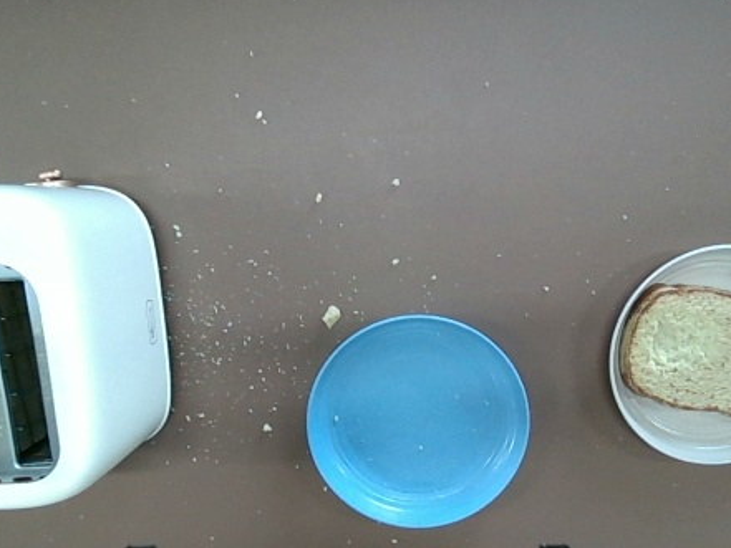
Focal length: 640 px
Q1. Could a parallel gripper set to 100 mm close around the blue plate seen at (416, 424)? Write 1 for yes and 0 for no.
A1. 0

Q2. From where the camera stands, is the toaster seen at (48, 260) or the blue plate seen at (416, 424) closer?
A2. The toaster

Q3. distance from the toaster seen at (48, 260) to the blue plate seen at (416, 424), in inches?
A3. 13.0 in

